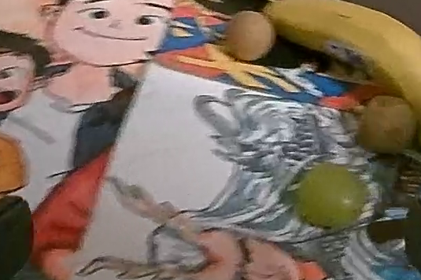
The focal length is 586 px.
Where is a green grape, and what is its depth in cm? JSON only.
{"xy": [328, 196], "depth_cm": 21.8}
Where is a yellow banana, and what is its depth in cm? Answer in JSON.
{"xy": [364, 51], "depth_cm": 29.2}
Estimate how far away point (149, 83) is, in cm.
27.9
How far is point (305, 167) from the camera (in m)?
0.25
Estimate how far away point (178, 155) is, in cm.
24.1
